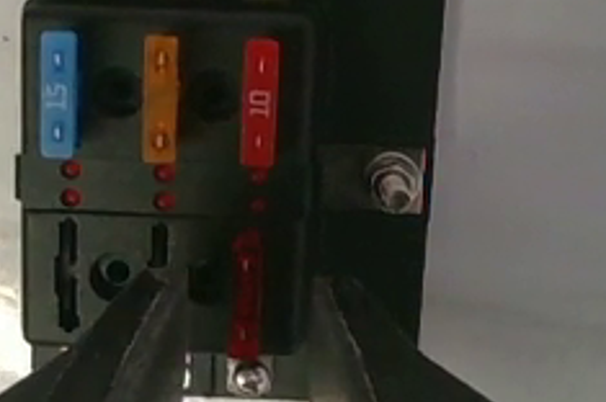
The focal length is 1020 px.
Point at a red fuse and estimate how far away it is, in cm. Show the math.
Position in the image: (261, 86)
Opposite edges: (258, 169), (262, 40)
Size in the image = √((262 − 258)² + (169 − 40)²) = 129 px
Physical size ≈ 2.0 cm
Depth = focal length × physical size ÷ size in the image = 1020 × 2.0 ÷ 129 = 15.8 cm
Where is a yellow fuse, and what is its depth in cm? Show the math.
Position in the image: (158, 47)
Opposite edges: (161, 37), (161, 163)
Size in the image = 163 − 37 = 126 px
Physical size ≈ 2.0 cm
Depth = focal length × physical size ÷ size in the image = 1020 × 2.0 ÷ 126 = 16.2 cm
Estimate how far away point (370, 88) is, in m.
0.174
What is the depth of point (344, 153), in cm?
17.6
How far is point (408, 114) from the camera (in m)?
0.175
